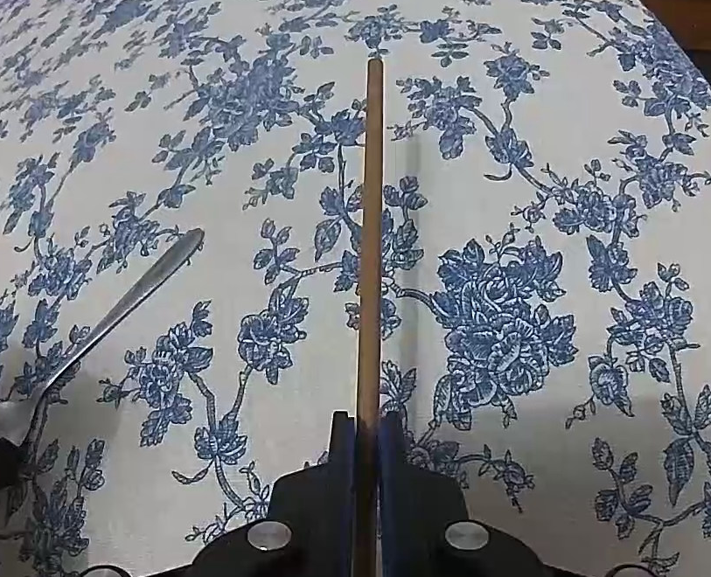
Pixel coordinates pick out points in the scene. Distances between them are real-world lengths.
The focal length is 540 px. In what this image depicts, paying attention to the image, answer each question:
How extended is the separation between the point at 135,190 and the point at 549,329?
0.194 m

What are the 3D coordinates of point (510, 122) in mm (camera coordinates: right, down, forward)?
(69, -74, 226)

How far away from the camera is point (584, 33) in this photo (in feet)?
0.850

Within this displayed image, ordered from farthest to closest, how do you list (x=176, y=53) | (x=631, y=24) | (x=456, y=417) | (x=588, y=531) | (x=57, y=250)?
1. (x=176, y=53)
2. (x=631, y=24)
3. (x=57, y=250)
4. (x=456, y=417)
5. (x=588, y=531)

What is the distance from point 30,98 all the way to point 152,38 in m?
0.101

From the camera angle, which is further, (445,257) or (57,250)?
(57,250)

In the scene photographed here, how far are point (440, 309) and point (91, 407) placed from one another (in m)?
0.133

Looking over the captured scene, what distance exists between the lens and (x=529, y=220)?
195 millimetres

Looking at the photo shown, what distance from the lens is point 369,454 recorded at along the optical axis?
4.83 inches

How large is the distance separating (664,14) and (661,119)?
0.650 m

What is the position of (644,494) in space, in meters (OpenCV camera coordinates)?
(0.086, 0.061, 0.135)

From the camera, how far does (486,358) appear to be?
0.169m

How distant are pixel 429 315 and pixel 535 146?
9.4 centimetres

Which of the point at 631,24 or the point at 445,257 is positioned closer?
the point at 445,257

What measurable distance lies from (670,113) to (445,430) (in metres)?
0.187

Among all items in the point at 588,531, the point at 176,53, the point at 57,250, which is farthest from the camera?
the point at 176,53

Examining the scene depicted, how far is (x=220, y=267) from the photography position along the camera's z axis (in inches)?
8.12

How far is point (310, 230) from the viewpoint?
20.9 centimetres

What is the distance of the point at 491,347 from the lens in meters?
0.171

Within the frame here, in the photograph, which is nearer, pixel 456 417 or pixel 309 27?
pixel 456 417

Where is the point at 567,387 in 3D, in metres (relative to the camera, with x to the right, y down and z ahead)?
(0.067, 0.031, 0.159)

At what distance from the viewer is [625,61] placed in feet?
0.795

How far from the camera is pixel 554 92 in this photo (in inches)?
9.22
